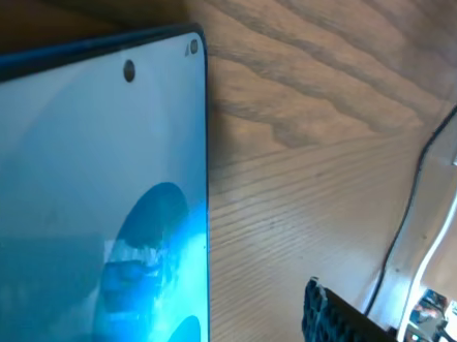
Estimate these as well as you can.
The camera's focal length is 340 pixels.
- the phone lateral side: Left
- TCP vertical move in camera frame for the phone: Up
